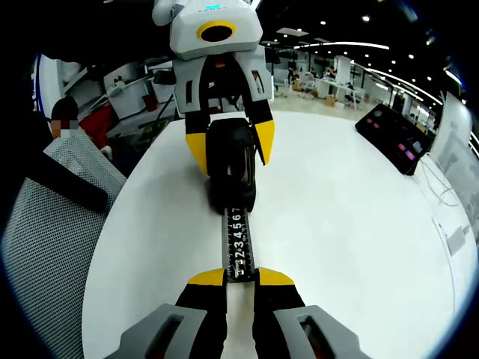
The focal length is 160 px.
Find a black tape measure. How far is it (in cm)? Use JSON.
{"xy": [240, 262], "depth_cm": 12.3}
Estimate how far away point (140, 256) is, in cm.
14.0
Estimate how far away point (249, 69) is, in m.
0.119
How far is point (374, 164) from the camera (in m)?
0.231
